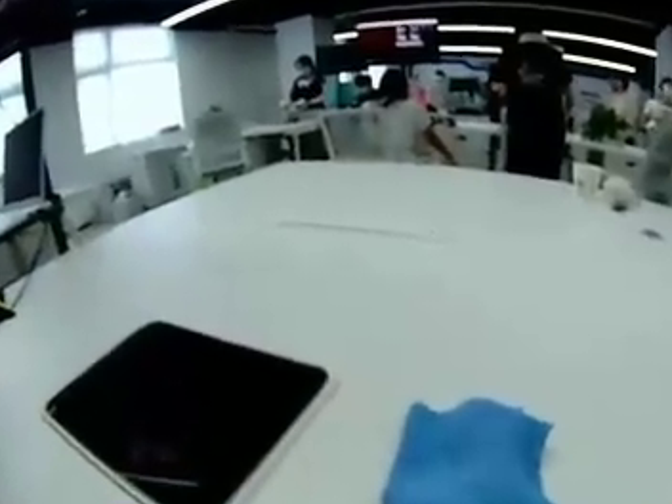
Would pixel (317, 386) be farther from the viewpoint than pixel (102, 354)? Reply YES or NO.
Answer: NO.
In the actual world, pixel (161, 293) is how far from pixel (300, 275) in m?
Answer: 0.183 metres.
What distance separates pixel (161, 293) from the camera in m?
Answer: 0.484 metres.
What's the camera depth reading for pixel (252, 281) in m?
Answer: 0.484 metres.
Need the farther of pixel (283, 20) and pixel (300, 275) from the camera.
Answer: Pixel (283, 20).
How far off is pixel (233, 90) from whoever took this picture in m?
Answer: 6.222 metres.
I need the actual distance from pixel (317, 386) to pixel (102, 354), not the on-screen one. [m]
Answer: 0.245 metres.
